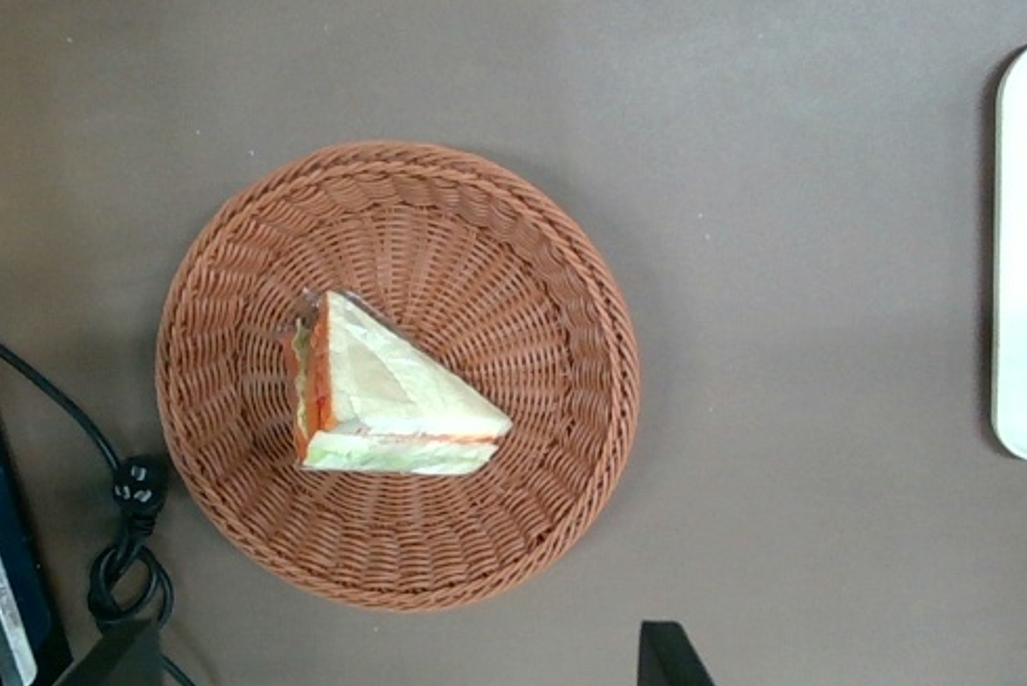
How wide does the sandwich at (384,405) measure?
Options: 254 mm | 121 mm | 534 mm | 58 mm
121 mm
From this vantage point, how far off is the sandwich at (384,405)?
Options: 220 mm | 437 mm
437 mm
